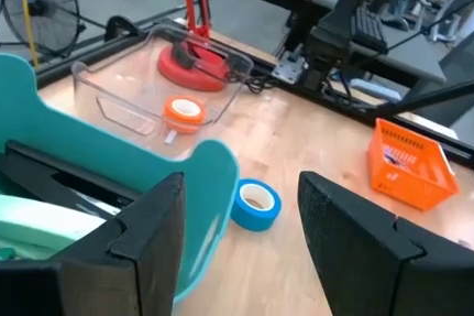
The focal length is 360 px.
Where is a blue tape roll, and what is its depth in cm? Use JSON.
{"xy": [254, 215], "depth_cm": 39.7}
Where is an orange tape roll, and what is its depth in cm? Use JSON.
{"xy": [184, 111], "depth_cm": 52.5}
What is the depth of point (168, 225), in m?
0.078
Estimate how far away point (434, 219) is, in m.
0.522
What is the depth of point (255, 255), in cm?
38.0
